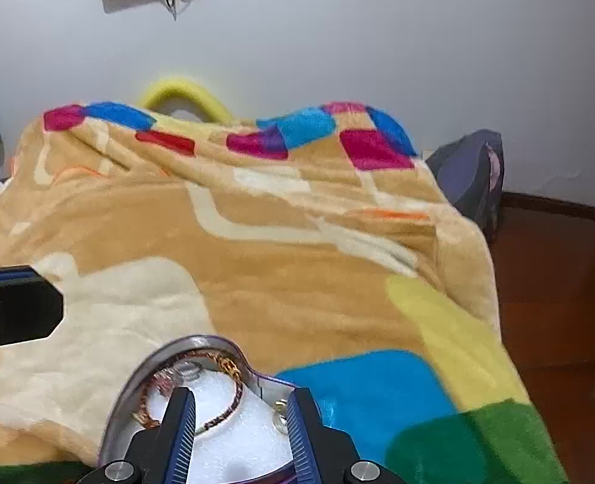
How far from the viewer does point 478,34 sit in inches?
44.80

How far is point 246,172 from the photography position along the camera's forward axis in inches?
23.12

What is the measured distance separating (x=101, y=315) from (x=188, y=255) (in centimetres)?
8.3

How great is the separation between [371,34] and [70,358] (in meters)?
1.34

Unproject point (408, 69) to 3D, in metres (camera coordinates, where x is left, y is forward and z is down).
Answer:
(-0.424, 1.251, -0.642)

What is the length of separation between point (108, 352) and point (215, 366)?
3.39 inches

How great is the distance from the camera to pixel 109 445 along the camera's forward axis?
12.9 centimetres

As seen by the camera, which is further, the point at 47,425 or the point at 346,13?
the point at 346,13

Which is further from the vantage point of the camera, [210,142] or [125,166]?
[210,142]

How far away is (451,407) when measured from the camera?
0.19 metres

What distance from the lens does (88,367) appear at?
0.678 ft

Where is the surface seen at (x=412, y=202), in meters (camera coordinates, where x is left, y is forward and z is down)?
(-0.162, 0.511, -0.058)

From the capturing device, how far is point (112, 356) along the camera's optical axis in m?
0.22

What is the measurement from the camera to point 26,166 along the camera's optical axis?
21.47 inches

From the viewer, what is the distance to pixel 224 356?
0.19 m

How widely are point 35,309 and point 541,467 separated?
25.8 cm

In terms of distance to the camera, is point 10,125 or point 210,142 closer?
point 210,142

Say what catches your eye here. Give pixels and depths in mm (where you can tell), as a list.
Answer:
- gold ring [281, 414]
- tan patchwork blanket [248, 244]: 304 mm
- purple heart-shaped tin [127, 422]: 148 mm
- red-brown beaded bracelet [226, 409]
- silver ring [191, 372]
